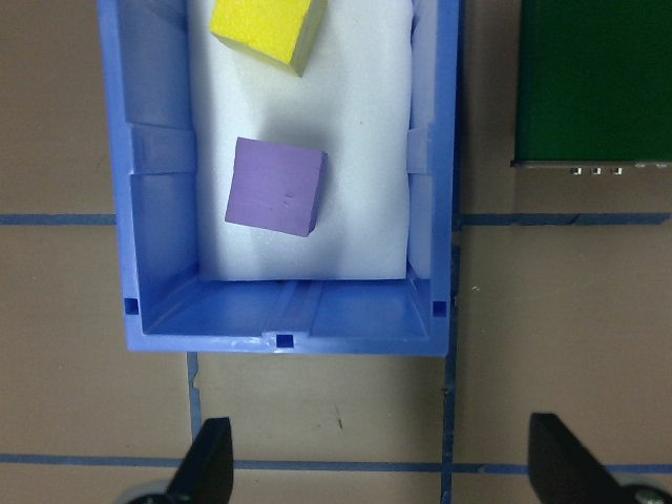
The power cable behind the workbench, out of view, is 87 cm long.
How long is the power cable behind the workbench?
The power cable is 87 cm long.
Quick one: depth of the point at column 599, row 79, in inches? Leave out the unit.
13.1
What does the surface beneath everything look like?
Brown, marked with blue lines
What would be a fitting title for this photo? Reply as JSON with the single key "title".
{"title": "Purple and Yellow Blocks in a Blue Bin"}
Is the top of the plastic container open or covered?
The top of the container is open.
